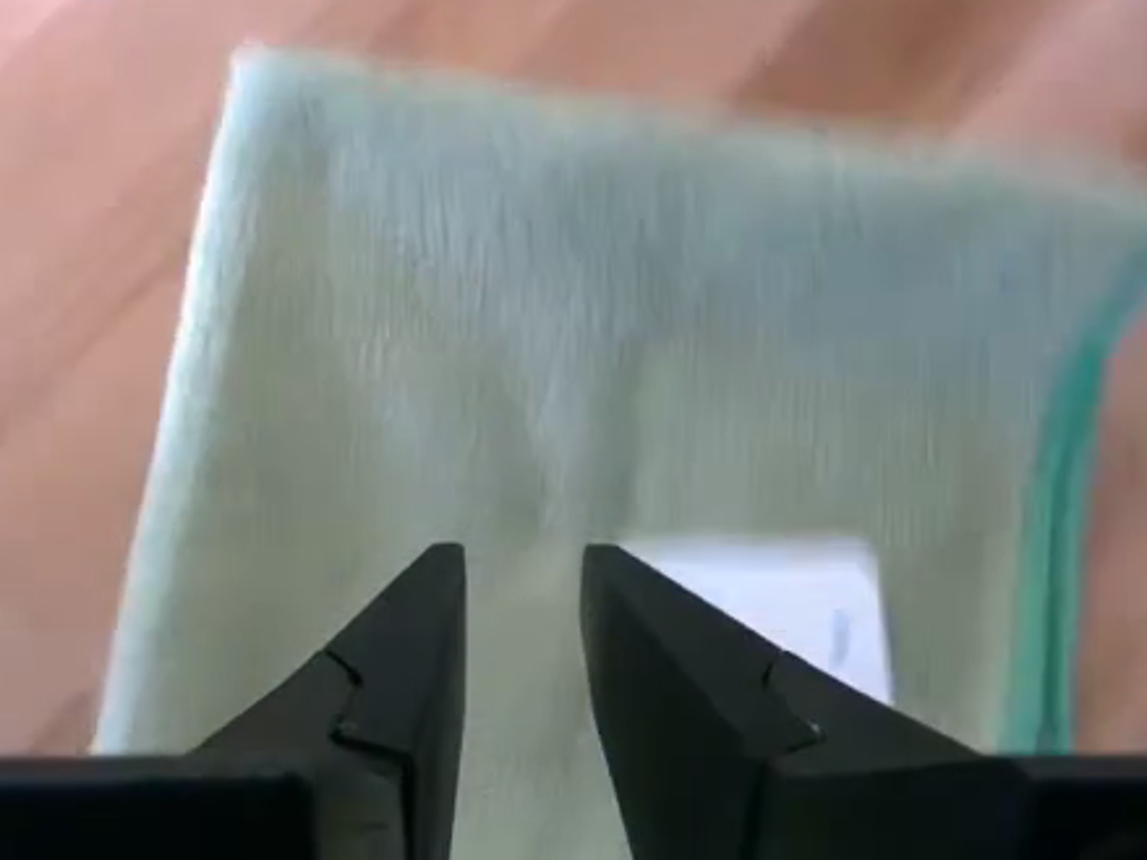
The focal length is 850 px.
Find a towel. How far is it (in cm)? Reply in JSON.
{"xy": [576, 322], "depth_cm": 18.6}
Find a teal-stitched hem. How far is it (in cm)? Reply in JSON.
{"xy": [1059, 495], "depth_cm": 17.5}
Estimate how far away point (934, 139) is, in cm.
19.1
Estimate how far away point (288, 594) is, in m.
0.18
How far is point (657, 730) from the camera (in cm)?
7.8
